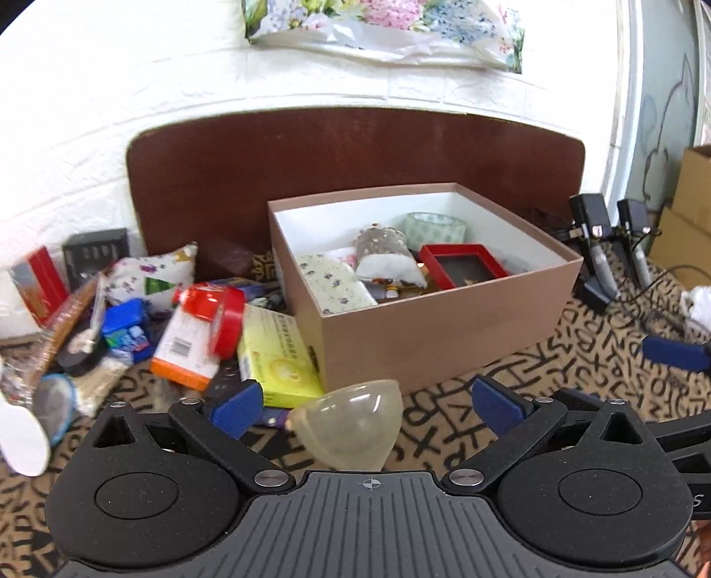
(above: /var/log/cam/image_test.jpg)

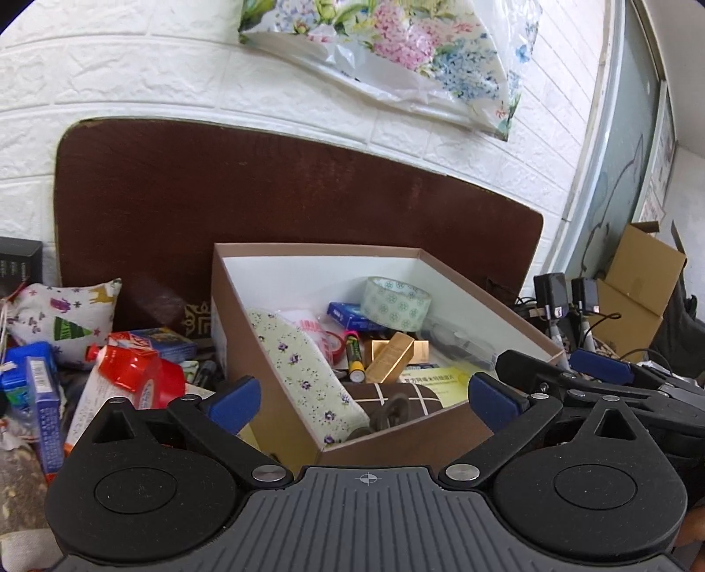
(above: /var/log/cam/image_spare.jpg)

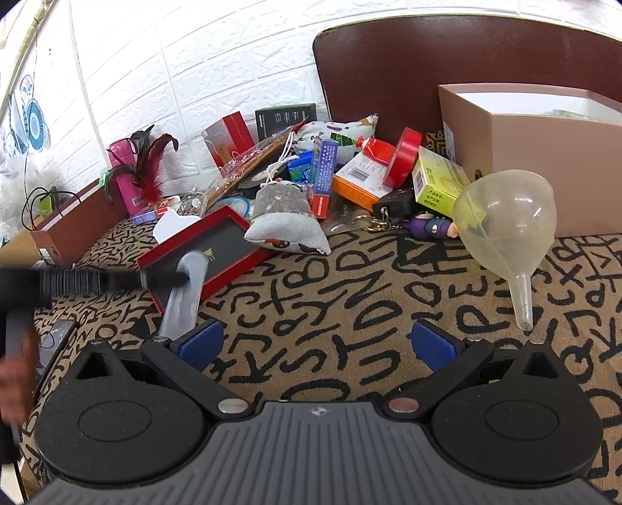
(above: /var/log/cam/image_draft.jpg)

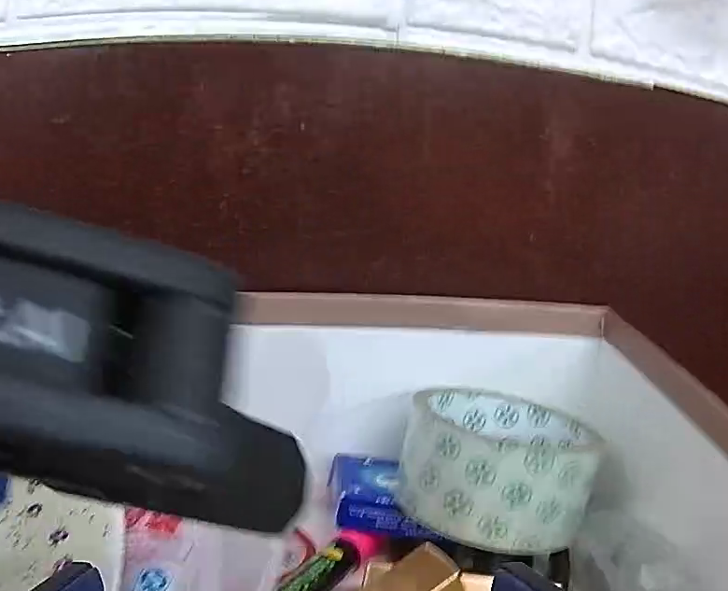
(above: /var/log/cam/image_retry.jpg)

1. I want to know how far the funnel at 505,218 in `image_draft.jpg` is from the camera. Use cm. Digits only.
16.9
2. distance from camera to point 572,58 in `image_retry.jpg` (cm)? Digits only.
35.6
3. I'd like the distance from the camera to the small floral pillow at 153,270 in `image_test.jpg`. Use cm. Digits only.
36.2
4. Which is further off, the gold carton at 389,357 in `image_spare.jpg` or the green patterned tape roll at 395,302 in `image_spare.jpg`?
green patterned tape roll
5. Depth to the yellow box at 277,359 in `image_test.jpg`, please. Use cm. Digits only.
28.8
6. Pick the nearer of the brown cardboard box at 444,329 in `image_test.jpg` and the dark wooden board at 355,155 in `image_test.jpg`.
brown cardboard box
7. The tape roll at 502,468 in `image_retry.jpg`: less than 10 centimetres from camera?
No.
